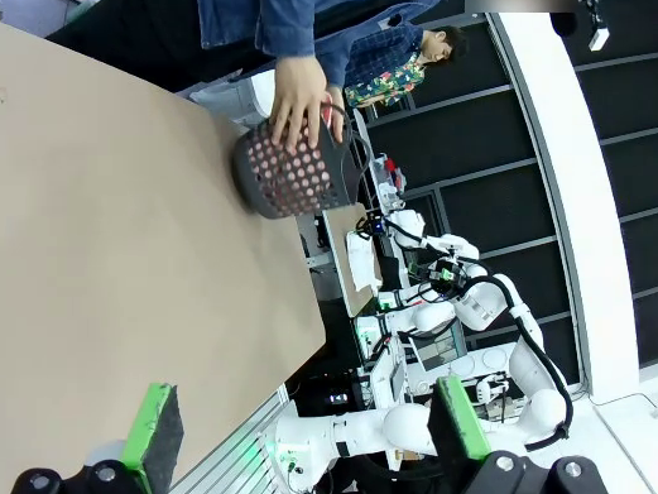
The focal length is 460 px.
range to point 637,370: 360.5 cm.
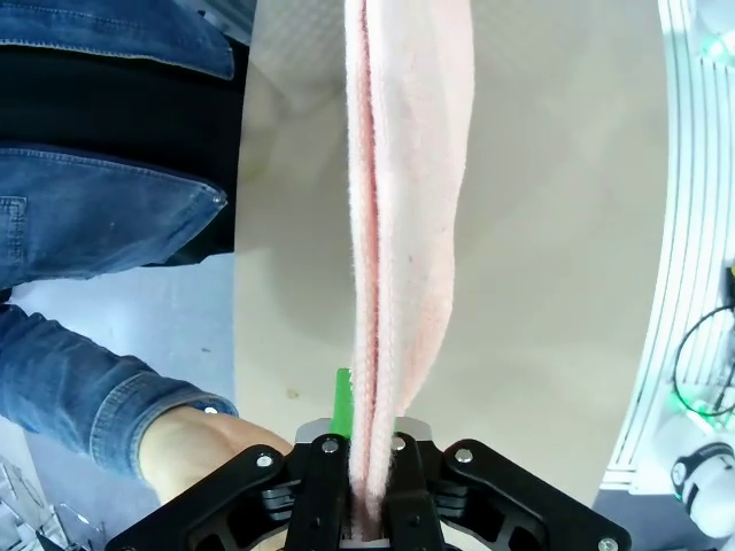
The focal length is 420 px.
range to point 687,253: 55.8 cm.
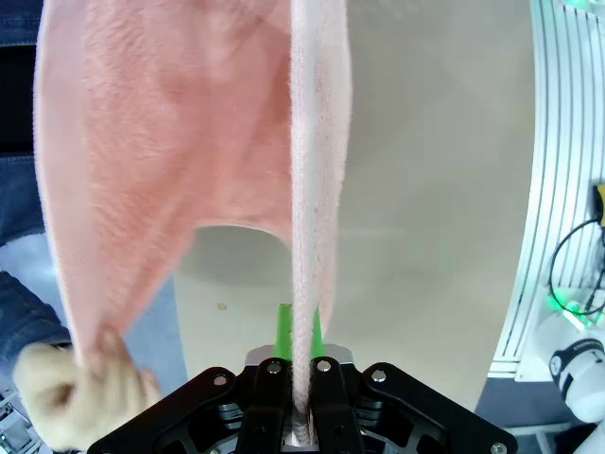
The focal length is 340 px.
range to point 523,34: 37.4 cm.
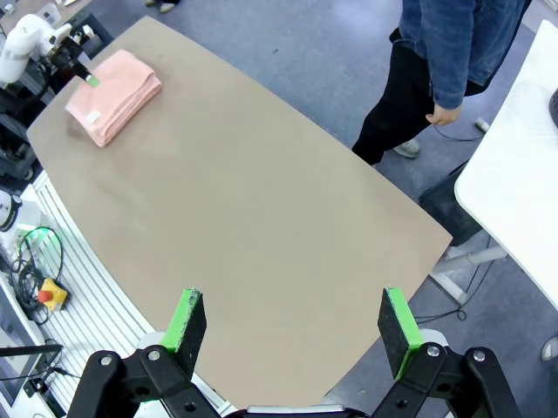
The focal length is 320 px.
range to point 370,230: 66.3 cm.
